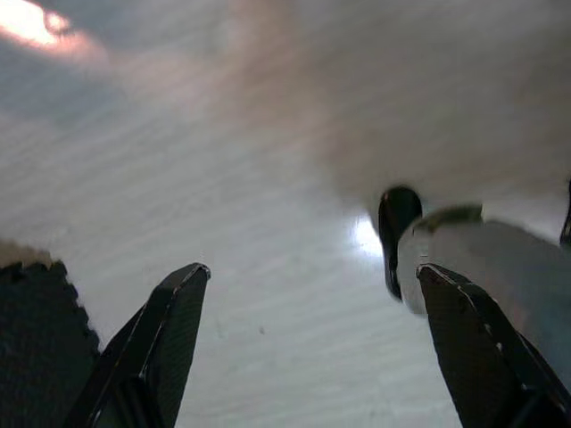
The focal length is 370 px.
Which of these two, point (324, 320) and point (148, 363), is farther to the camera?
point (324, 320)

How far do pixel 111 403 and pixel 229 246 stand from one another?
64.0 cm

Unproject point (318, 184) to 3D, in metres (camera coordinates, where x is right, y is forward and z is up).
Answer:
(0.056, 0.642, 0.049)

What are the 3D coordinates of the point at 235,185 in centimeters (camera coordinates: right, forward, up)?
(-9.2, 66.4, 4.7)

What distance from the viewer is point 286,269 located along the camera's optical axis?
0.688 metres

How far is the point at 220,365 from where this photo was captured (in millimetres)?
756

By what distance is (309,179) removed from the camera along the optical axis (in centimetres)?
64.2

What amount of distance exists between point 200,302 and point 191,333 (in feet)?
0.046

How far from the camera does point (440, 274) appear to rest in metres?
0.102

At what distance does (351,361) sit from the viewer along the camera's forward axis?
2.298ft

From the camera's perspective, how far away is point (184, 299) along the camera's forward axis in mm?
89

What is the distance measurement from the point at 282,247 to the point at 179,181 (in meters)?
0.228

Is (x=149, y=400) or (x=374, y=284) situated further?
(x=374, y=284)

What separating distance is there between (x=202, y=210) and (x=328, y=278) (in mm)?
268

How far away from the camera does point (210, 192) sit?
67.4cm

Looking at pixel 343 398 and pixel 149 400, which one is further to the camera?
pixel 343 398

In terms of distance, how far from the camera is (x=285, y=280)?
2.276 feet

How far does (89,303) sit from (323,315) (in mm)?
506

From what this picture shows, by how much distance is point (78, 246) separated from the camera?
760mm

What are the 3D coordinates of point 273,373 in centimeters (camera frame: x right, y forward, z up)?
(-2.7, 73.9, -32.9)

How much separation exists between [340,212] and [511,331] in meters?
0.575
